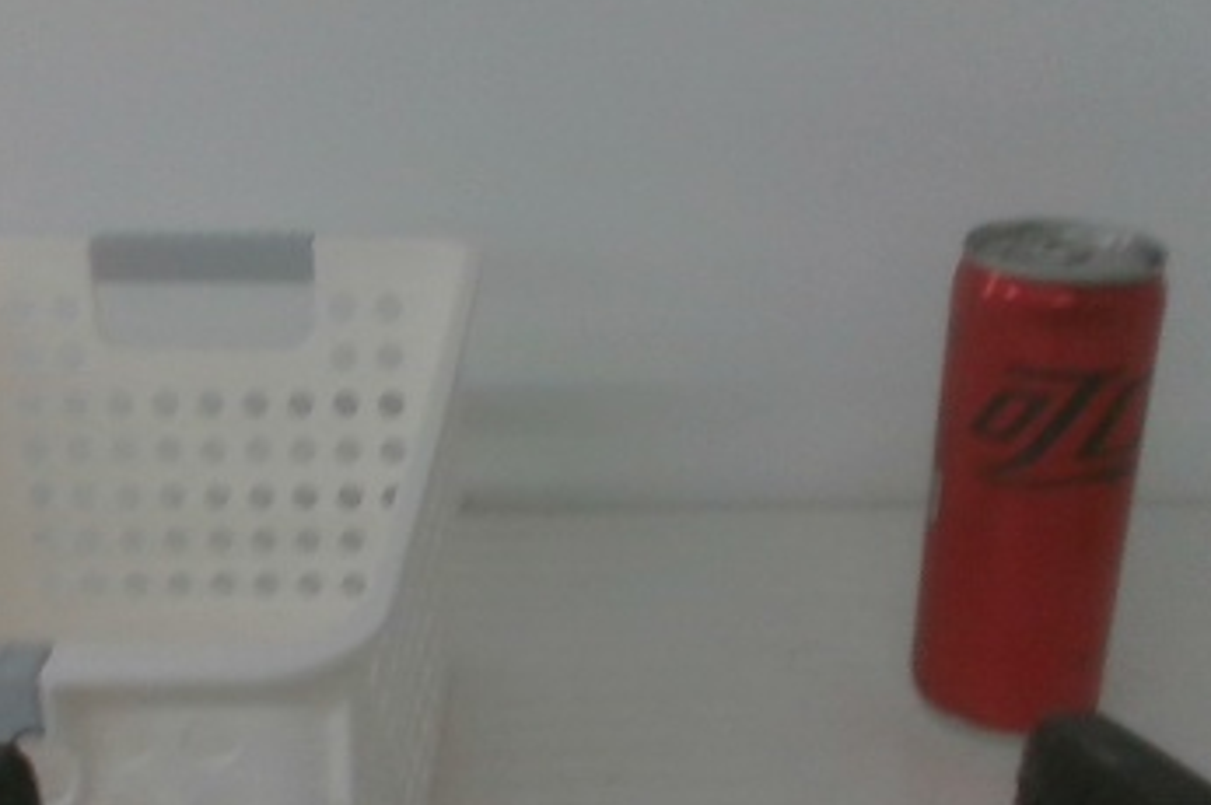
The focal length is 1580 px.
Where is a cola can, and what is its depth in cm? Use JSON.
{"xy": [1044, 477], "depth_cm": 44.1}
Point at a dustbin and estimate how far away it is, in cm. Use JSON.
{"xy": [64, 505], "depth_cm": 54.6}
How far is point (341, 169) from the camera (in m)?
0.608
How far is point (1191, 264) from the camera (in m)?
0.613
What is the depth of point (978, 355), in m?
0.438
